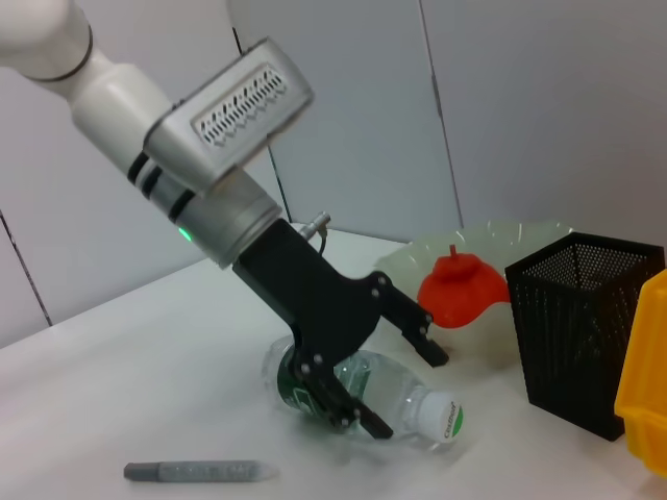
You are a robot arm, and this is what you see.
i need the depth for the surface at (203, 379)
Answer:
It's 63.3 cm away.
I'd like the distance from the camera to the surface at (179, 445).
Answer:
Roughly 53.4 cm from the viewpoint.
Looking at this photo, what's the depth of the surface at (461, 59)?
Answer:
It's about 65.3 cm away.
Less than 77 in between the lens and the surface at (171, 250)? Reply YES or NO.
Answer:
YES.
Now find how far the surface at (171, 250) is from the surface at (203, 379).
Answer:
That's roughly 39.9 cm.
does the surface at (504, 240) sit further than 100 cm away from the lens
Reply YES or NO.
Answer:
NO.
